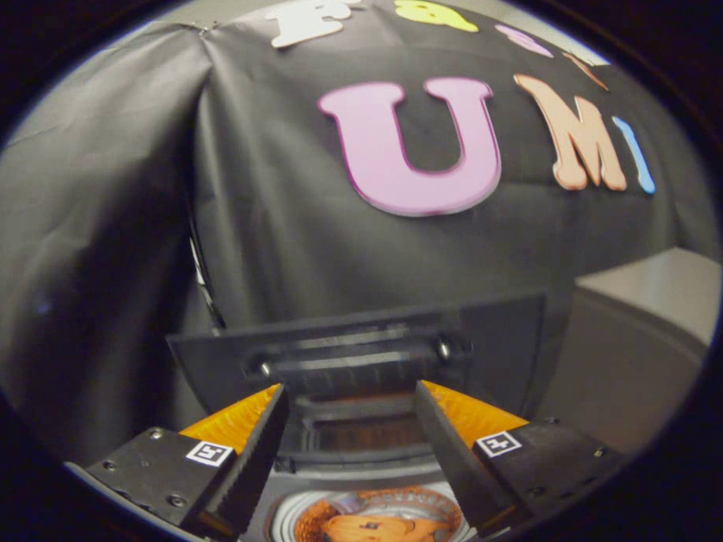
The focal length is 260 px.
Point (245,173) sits 39.8 cm from the camera.
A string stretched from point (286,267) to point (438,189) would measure 29.8 cm.
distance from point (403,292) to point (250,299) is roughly 27.3 cm
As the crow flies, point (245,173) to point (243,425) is 44.7 cm.
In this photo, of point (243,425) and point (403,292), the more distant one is point (403,292).
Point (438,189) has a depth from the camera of 38.9 cm.
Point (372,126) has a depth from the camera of 37.0 cm.
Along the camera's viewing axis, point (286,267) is 43.4 cm out.
